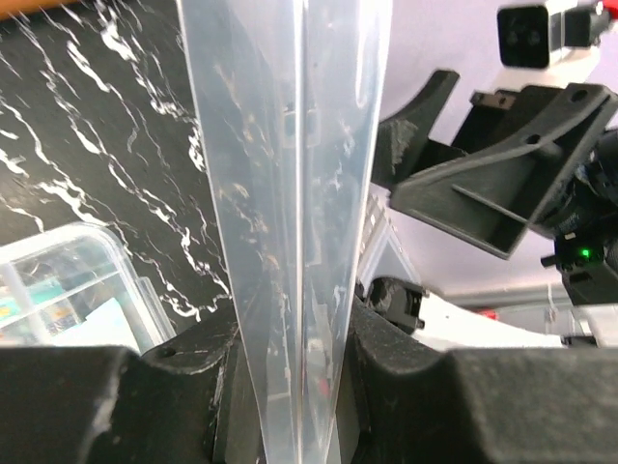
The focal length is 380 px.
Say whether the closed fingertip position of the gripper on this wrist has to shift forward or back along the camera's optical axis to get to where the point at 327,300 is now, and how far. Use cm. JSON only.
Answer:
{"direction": "back", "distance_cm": 6.3}

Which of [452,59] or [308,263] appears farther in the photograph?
[452,59]

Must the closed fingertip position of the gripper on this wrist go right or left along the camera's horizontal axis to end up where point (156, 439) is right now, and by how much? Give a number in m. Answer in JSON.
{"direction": "left", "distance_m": 0.017}

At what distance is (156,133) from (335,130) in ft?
1.358

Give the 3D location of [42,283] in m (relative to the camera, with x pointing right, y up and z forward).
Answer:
(-0.151, -0.029, 0.217)

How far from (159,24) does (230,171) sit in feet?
1.623

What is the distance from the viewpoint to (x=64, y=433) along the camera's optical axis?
3.0cm

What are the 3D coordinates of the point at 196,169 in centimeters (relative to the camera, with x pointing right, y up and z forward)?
(-12.9, 7.9, 46.3)

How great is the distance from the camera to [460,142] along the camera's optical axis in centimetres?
28.0

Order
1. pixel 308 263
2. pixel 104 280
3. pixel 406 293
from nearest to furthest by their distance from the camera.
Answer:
pixel 308 263 < pixel 104 280 < pixel 406 293

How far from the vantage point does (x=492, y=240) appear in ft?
0.700

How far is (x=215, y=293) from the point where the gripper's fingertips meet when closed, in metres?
0.319

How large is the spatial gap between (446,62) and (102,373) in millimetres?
630

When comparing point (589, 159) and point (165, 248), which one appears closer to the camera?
point (589, 159)

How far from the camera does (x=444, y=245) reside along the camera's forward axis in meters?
0.774

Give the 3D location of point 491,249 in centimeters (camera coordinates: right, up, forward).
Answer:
(10.6, -0.9, 21.0)

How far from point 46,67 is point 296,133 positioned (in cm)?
40.4

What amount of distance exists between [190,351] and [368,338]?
1.48 inches

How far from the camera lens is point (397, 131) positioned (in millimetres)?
278

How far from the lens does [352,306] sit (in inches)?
4.14

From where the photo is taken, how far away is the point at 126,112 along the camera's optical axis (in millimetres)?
409

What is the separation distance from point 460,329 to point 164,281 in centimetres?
35.8

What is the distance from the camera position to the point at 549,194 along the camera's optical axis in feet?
0.666

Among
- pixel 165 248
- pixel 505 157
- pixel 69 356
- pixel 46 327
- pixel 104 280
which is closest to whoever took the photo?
pixel 69 356

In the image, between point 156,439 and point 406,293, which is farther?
point 406,293

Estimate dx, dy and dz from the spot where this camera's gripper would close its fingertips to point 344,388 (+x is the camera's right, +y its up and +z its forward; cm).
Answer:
(1.2, -1.9, -5.6)

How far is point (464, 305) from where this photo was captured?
0.817 m
